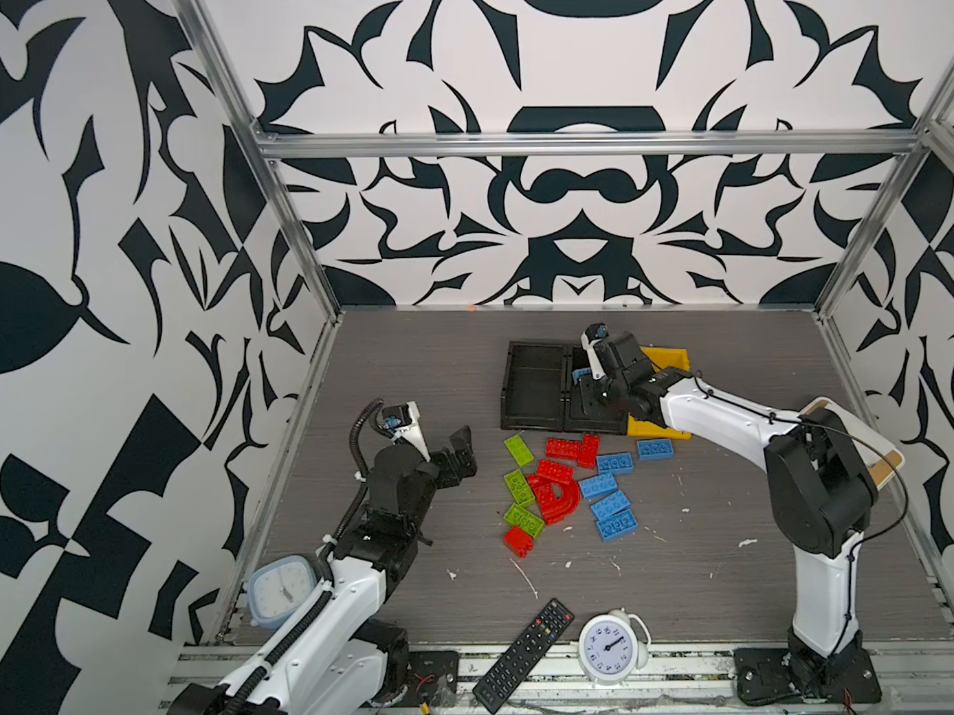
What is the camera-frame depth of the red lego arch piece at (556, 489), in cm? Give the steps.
Opposite edges: (546, 461), (567, 517)
Real span ≈ 10.5 cm
Apparent span = sqrt((567 - 546)^2 + (517 - 461)^2) = 60 px
Focal length ≈ 520 px
Depth = focal length * real span / apparent span = 520 * 10.5 / 60 = 91.0 cm
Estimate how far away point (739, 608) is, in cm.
82.5
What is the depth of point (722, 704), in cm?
73.6
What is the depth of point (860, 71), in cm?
87.8
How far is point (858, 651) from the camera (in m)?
0.671
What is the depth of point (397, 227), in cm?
111.5
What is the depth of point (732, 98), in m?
0.912
